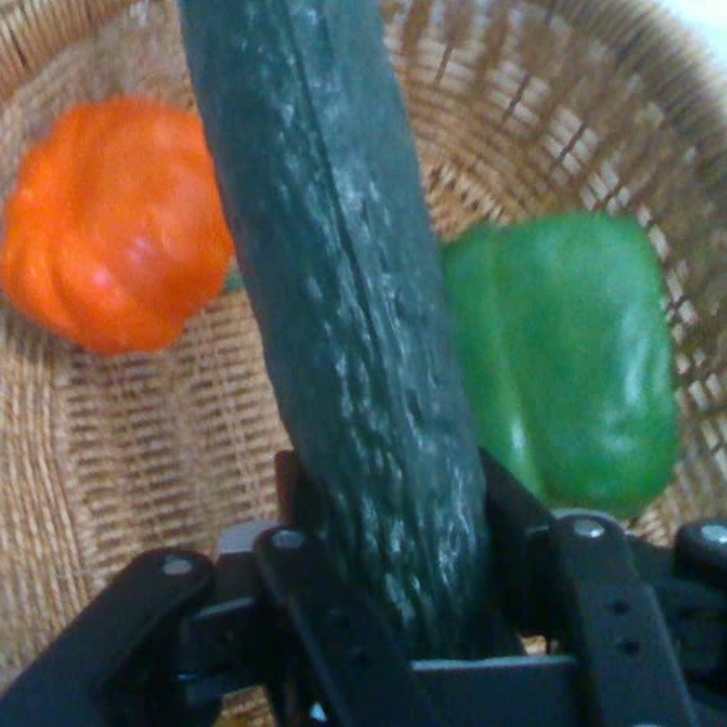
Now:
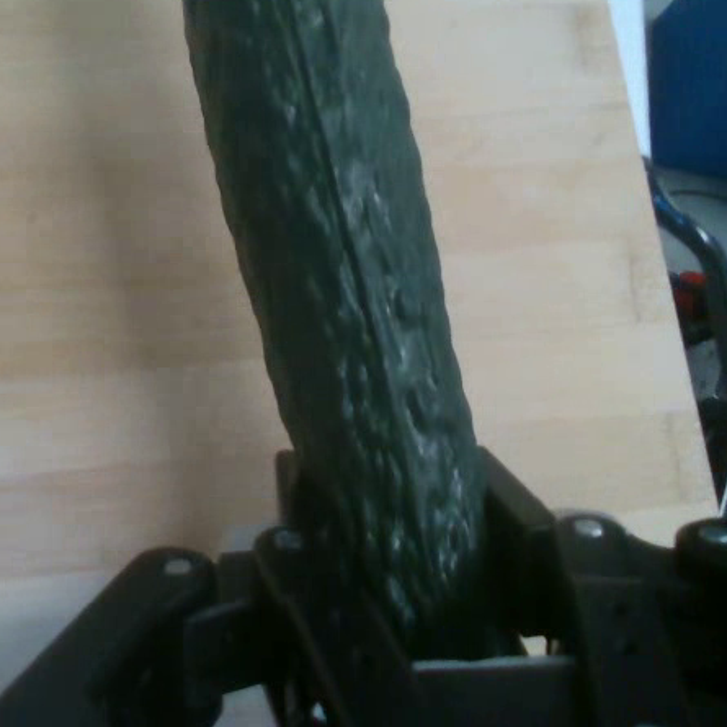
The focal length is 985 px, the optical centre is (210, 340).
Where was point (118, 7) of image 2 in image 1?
out of view
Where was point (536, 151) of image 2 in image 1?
out of view
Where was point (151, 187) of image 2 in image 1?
out of view
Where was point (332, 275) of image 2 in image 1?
moved
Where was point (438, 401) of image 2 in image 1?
moved
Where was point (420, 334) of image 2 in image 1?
moved
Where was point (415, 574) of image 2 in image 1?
moved
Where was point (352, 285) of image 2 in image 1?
moved
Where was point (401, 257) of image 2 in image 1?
moved
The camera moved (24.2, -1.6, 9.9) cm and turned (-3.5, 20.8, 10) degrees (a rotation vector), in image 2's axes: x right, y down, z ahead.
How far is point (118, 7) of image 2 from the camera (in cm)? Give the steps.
In image 1: out of view, so can't triangulate
Estimated depth: about 26.5 cm
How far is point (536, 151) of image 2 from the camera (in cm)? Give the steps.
In image 1: out of view, so can't triangulate
Estimated depth: about 26.8 cm
